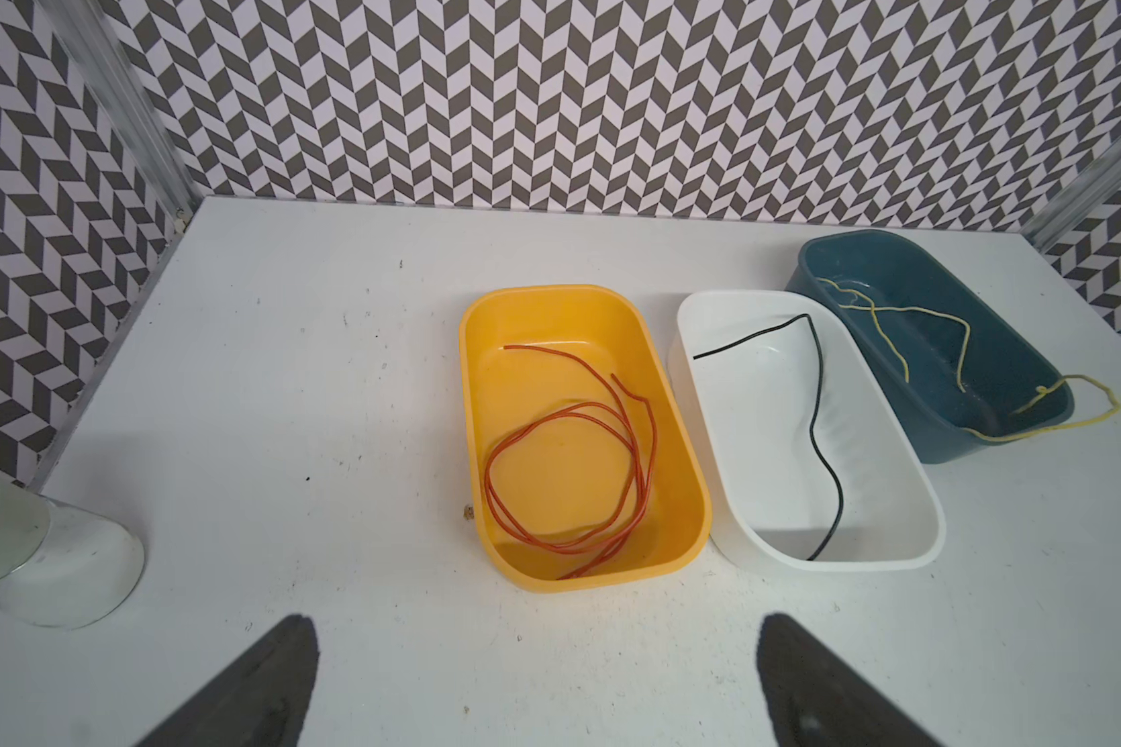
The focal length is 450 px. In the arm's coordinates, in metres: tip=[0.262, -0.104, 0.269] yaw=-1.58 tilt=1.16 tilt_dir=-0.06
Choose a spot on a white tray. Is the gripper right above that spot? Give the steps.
White tray: pixel (687, 353)
Spot straight below the gripper: (476, 731)
Offset right in the image ≈ 0.168 m
Offset up in the image ≈ 0.247 m
Image right, in the arm's axes = (cos(yaw), sin(yaw)) = (cos(-1.58), sin(-1.58)) = (-0.009, -1.000)
Image up, in the arm's axes = (-sin(yaw), cos(yaw)) = (1.000, -0.009)
Move = offset right * image right + offset up * image up = 0.168 * (-0.009, -1.000) + 0.247 * (1.000, -0.009) = (0.245, -0.170) m
Goal = tip + move = (0.262, -0.104) + (0.245, -0.170) = (0.507, -0.274) m
Length of the move = sqrt(0.245^2 + (-0.170)^2) = 0.298 m
Lined up (within 0.02 m)? 0.298 >= 0.02, so no
